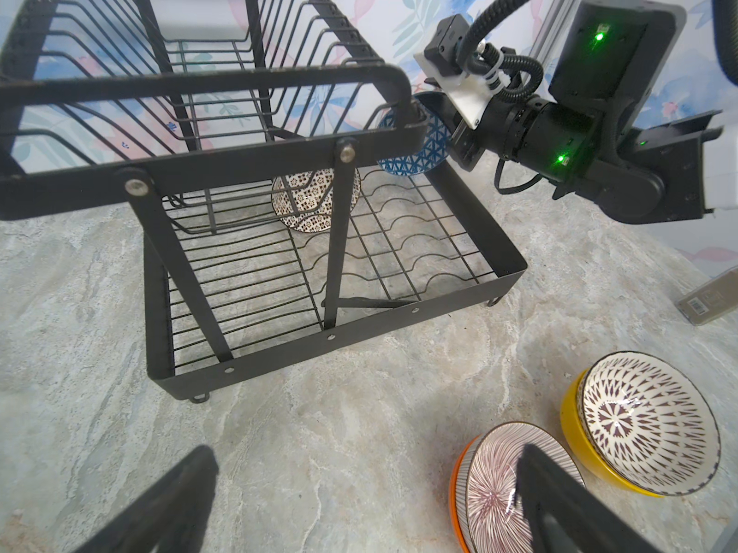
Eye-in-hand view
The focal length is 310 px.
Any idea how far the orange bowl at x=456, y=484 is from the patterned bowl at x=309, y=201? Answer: About 14.2 in, straight-line.
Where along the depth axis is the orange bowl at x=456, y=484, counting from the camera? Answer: Approximately 9.7 in.
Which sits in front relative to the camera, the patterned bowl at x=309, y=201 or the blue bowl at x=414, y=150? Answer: Closer: the blue bowl
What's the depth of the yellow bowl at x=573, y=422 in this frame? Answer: The camera is 11.8 in from the yellow bowl at x=573, y=422.
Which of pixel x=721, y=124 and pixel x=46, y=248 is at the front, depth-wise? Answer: Pixel x=721, y=124 is nearer.
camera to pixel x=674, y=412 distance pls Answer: Looks like 11.9 in.
